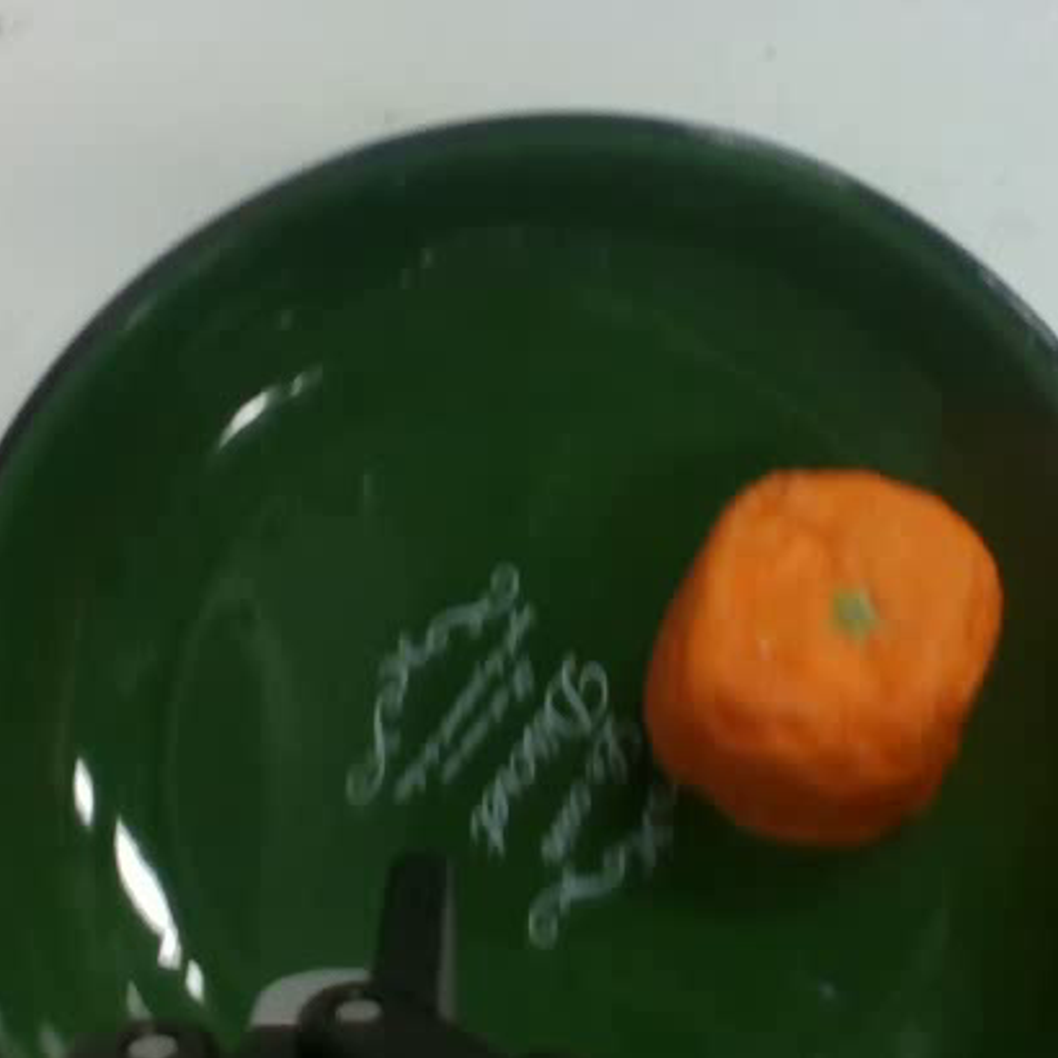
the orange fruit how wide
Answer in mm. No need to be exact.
I'd say 52 millimeters.
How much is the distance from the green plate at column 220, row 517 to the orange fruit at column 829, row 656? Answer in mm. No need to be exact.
Best guess: 130 millimeters.
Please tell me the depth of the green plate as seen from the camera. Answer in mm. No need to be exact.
Estimated at 311 millimeters.
